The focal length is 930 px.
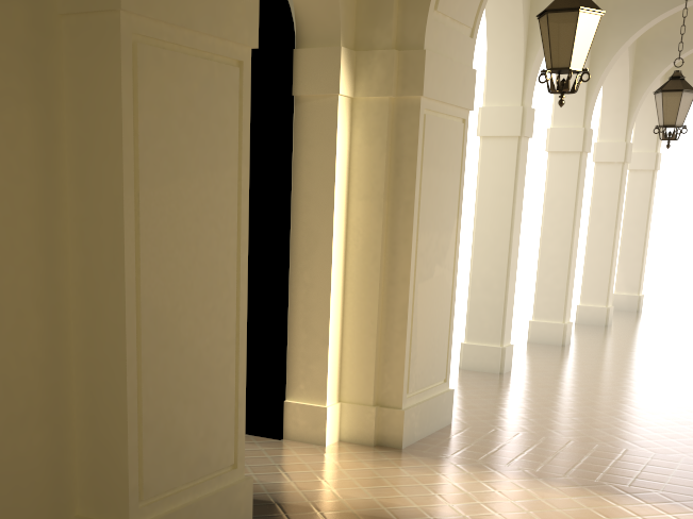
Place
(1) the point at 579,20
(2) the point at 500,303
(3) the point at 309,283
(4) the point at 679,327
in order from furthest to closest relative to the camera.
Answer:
1. (4) the point at 679,327
2. (2) the point at 500,303
3. (3) the point at 309,283
4. (1) the point at 579,20

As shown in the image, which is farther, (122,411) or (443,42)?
(443,42)

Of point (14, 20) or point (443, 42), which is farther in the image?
point (443, 42)

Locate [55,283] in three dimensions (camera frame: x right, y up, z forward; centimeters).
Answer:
(-183, -14, 588)

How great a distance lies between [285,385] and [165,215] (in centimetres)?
427

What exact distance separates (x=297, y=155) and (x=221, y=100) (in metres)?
3.28

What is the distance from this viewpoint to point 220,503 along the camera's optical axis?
6.76 meters

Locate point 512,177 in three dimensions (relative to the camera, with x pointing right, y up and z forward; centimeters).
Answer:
(248, 119, 1467)

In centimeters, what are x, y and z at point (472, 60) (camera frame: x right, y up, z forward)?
(136, 212, 1089)

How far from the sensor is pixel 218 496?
6727 mm

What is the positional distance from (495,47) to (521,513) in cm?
856

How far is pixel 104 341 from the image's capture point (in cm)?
589

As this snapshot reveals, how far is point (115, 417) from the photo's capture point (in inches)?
232

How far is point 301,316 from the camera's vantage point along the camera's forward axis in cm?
995

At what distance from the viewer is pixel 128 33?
5767mm

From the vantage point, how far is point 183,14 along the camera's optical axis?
6179 mm

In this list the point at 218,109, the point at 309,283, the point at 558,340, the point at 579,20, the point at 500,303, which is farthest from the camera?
the point at 558,340

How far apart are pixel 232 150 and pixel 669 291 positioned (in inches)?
1086

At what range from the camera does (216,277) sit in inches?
263

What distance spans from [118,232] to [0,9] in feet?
4.44

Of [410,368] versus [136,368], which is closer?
[136,368]

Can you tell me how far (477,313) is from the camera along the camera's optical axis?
589 inches

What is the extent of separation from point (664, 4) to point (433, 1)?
9.15m
